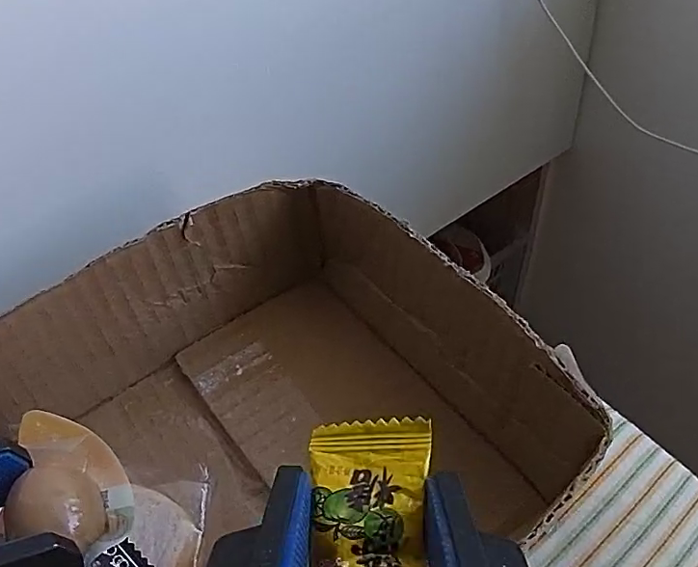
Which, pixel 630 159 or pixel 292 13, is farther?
pixel 630 159

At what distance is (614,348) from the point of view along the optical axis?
64.2 cm

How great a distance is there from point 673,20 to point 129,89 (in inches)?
16.81

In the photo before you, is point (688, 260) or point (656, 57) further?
point (688, 260)

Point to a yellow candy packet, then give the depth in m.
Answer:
[369, 510], 0.110 m

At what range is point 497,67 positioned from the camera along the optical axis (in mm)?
431

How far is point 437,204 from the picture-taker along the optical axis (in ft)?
1.58

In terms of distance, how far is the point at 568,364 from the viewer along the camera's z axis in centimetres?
16.8

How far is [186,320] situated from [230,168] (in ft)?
0.36

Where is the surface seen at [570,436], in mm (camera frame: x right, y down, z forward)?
(70, 47, 174)

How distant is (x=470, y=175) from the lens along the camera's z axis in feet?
1.61

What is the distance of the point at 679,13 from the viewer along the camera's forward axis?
0.41 meters

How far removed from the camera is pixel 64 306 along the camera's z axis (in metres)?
0.21

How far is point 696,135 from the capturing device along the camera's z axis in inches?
17.58

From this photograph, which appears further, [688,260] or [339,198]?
[688,260]

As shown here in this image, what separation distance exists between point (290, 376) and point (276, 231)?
0.06 m

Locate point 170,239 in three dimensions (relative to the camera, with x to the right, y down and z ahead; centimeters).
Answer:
(-7.1, -1.8, 23.0)

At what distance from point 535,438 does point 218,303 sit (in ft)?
0.47
